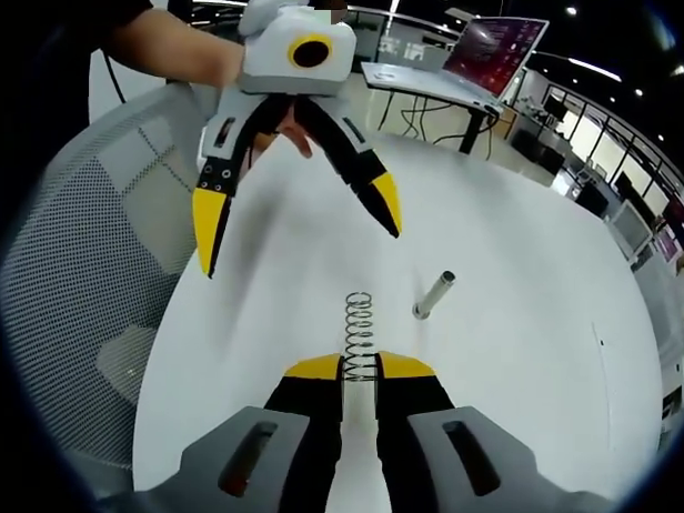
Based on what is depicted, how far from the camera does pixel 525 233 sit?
1.013ft

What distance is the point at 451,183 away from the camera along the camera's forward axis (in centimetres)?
36.3

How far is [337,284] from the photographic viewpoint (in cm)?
21.1

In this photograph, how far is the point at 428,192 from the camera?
331 mm

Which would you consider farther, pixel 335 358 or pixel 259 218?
pixel 259 218

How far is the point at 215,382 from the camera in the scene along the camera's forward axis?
14.1 centimetres

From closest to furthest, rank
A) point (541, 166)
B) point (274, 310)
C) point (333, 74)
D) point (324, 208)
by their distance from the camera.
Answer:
point (333, 74)
point (274, 310)
point (324, 208)
point (541, 166)

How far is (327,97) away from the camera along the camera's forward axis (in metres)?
0.155

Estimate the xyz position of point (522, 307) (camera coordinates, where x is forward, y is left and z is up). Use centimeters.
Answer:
(21.4, -21.3, -6.2)

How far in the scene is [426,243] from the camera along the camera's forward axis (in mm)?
260

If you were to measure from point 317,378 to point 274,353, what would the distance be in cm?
9.5

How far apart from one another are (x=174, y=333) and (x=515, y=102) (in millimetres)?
6063

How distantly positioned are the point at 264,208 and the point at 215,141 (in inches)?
5.84

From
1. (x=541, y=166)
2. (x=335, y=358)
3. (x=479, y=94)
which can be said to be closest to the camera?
(x=335, y=358)

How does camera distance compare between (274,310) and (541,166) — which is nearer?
(274,310)

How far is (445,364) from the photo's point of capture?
171 millimetres

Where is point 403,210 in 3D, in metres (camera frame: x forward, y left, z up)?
(0.293, -0.080, 0.060)

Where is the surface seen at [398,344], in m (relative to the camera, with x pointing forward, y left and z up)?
(0.181, -0.046, -0.073)

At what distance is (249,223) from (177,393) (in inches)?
7.48

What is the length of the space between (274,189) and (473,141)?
56.9 cm

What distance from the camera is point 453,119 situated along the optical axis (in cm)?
323.9

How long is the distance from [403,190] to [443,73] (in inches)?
18.87

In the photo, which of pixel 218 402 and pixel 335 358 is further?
pixel 218 402
